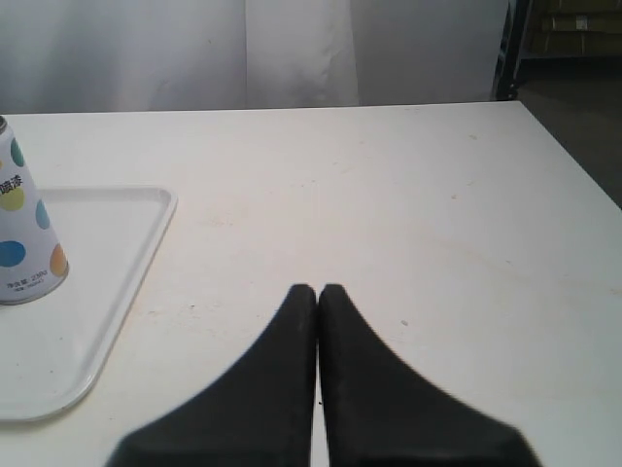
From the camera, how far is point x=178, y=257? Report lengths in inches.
That's 16.5 in.
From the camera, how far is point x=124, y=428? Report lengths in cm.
Roughly 28.7 cm.
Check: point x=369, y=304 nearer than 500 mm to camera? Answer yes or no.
Yes.
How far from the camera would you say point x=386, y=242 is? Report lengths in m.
Somewhere near 0.436 m.
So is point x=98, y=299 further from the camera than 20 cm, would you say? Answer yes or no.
Yes.
